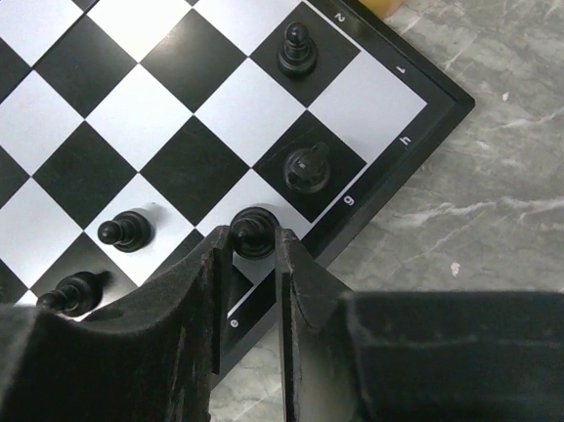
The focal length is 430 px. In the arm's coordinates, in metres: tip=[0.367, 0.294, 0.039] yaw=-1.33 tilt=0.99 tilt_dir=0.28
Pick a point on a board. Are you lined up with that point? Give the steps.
Board: at (73, 95)
Going straight down, the gripper lands at: (254, 238)
Gap right in the image ~ -0.074 m
Gap up in the image ~ 0.057 m
Image right, in the arm's axes = (cos(yaw), sin(yaw)) = (cos(-1.33), sin(-1.33)) = (0.238, -0.971)
Image up, in the arm's axes = (-sin(yaw), cos(yaw)) = (0.971, 0.238)
Move = gap right * image right + gap up * image up = -0.074 * (0.238, -0.971) + 0.057 * (0.971, 0.238) = (0.038, 0.085) m
Target = tip + move = (0.367, 0.294) + (0.038, 0.085) = (0.405, 0.379) m
Distance to move = sqrt(0.038**2 + 0.085**2) = 0.093 m
Lined up (within 0.02 m)? 0.093 >= 0.02, so no
